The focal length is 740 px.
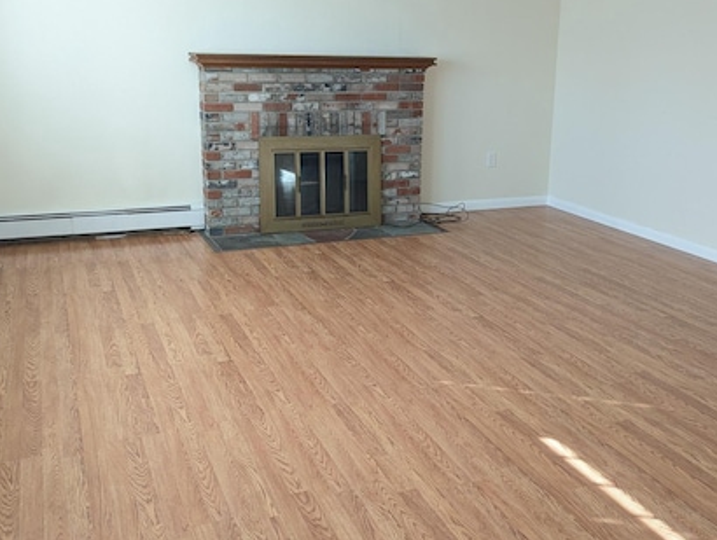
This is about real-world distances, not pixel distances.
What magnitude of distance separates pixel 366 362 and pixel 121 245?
96.7 inches

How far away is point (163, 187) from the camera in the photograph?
5.33 m

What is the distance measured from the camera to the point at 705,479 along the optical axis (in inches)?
96.2

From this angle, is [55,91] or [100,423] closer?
[100,423]

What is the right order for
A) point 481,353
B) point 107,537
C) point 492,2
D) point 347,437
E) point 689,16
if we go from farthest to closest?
point 492,2 → point 689,16 → point 481,353 → point 347,437 → point 107,537

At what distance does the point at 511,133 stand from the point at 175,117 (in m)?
2.78

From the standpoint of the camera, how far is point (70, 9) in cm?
480

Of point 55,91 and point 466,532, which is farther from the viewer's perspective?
point 55,91

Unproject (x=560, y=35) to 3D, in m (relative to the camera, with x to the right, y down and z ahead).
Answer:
(1.73, -2.00, 6.15)

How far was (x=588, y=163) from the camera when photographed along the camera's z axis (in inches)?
236

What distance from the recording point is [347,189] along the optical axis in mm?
5608

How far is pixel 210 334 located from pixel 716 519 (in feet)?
7.42

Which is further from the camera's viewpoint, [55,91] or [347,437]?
[55,91]

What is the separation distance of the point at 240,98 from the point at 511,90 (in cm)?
234

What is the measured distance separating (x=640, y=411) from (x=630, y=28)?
3.54 meters

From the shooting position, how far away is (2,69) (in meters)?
4.76

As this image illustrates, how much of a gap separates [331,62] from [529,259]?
1.99 metres

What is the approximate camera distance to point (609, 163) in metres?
5.75

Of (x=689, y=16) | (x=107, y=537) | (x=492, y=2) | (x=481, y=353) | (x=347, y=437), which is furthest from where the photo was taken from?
(x=492, y=2)

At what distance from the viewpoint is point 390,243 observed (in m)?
5.25

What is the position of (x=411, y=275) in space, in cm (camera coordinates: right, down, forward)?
(33, 3, 453)

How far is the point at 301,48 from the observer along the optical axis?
5.43 meters

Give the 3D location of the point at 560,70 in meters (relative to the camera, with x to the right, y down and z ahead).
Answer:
(1.73, -1.71, 6.20)
